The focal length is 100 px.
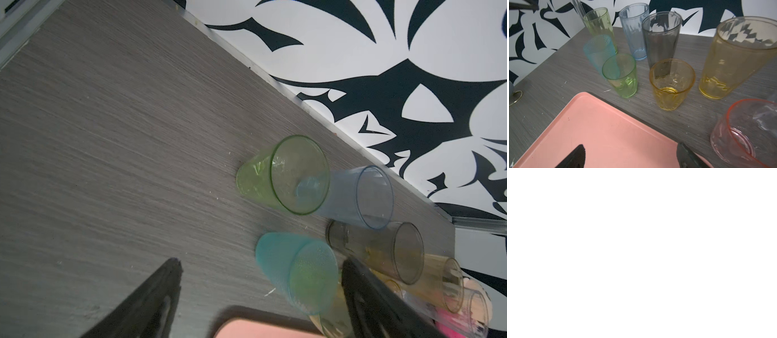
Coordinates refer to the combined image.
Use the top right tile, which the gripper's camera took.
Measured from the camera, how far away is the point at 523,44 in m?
0.438

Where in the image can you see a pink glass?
[749,135]

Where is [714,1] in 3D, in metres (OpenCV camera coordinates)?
(0.225, -0.249, 0.376)

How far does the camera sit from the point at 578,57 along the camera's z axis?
17.43 inches

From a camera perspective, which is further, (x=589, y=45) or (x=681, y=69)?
(x=589, y=45)

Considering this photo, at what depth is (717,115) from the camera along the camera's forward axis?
0.810ft

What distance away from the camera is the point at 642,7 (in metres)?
0.313

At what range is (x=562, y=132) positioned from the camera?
0.254 meters

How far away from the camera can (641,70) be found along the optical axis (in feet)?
1.156

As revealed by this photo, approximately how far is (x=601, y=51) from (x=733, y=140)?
0.276 metres

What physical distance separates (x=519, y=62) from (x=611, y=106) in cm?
56.0

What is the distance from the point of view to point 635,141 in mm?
227

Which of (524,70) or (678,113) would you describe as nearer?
(678,113)

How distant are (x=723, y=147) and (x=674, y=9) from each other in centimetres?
44.7

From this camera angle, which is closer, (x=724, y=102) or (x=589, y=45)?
(x=724, y=102)

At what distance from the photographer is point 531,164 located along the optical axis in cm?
21.4

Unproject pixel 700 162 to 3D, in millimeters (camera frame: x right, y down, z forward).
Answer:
(36, 47, 69)

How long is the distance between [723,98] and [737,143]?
0.512 feet
